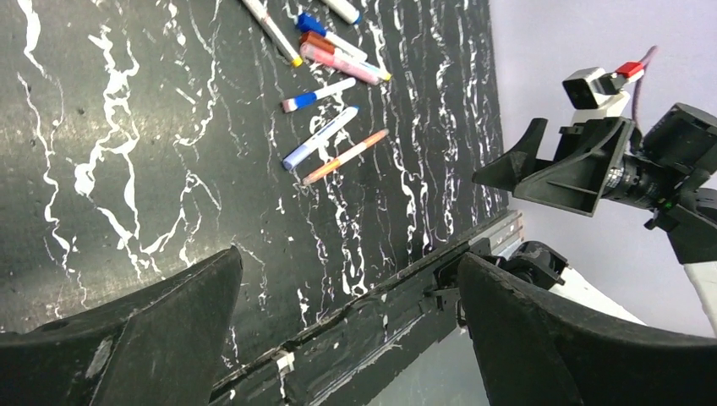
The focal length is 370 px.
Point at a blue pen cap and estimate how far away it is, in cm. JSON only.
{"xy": [307, 24], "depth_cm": 36.9}
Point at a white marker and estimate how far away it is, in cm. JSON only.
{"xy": [314, 141], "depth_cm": 37.8}
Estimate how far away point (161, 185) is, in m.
0.276
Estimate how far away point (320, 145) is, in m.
0.396
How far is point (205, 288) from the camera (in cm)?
11.2
